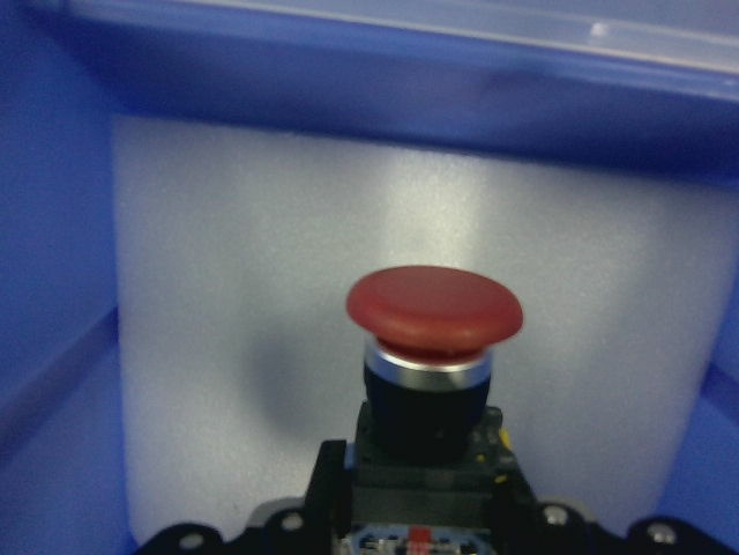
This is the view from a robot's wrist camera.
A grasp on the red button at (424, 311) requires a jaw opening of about 45 mm.
